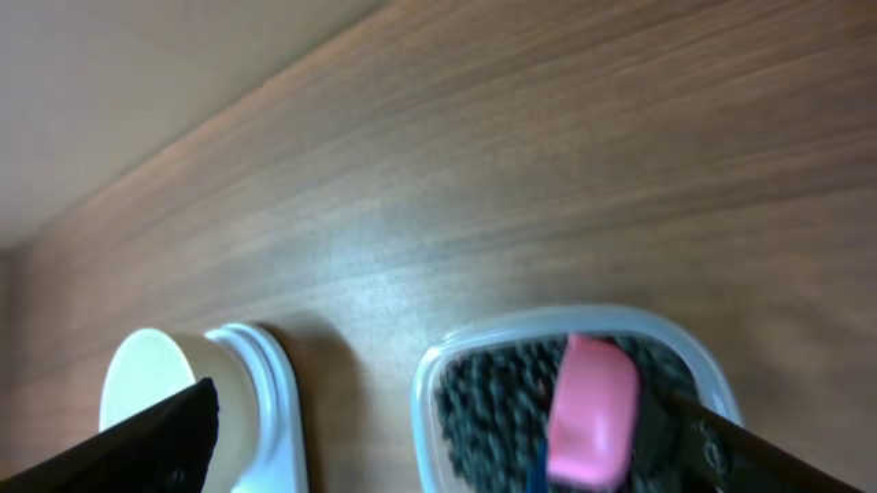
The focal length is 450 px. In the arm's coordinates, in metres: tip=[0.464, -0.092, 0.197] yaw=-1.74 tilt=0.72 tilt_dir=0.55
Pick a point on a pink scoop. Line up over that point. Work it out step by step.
Pink scoop: at (592, 422)
Where the gripper would land: (586, 338)
Error right in the picture ≈ 0.005 m
Error up in the picture ≈ -0.038 m
Picture right, in the arm's axes = (cos(yaw), sin(yaw)) = (cos(-1.74), sin(-1.74)) = (-0.168, -0.986)
Picture up, in the arm's axes = (-sin(yaw), cos(yaw)) = (0.986, -0.168)
Move = error right × picture right + error up × picture up = 0.005 × (-0.168, -0.986) + (-0.038) × (0.986, -0.168) = (-0.038, 0.001) m
Goal = tip + move = (0.464, -0.092) + (-0.038, 0.001) = (0.426, -0.091) m
Distance to move = √((-0.038)² + 0.001²) = 0.038 m
Lined up before moving (within 0.02 m)? 0.038 ≥ 0.02, so no
